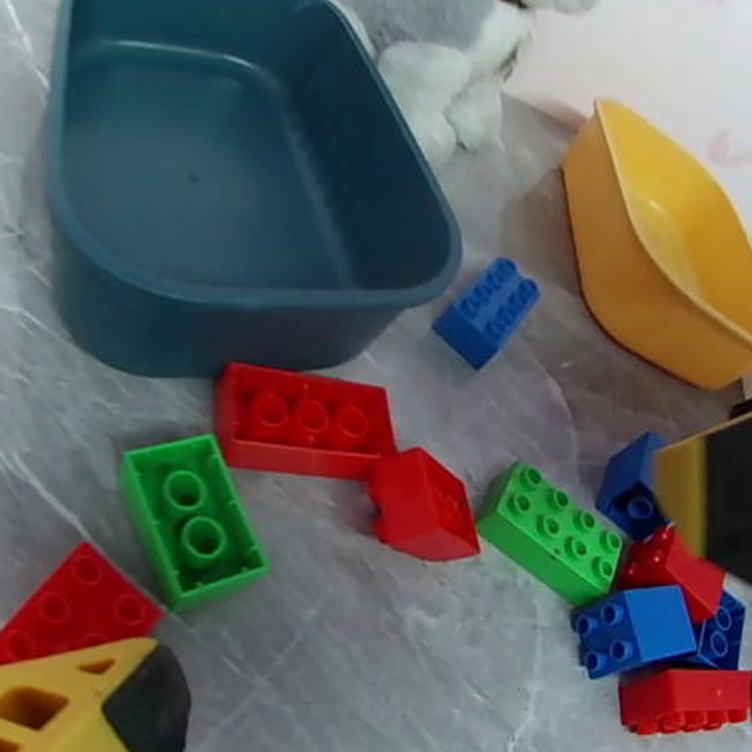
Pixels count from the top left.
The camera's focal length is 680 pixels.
> On which side should I place a label so it sits over the small green brick seen at 529,523, left or right? Answer in JSON.
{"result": "right"}
> Suppose the image were accidentally flipped left-to-right. On which side of centre would the small green brick seen at 529,523 then be, left or right? Answer in JSON.
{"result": "left"}
> After flipping this image so top swaps with bottom, is the dark teal container seen at 246,203 on the left or right? Answer in JSON.
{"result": "left"}
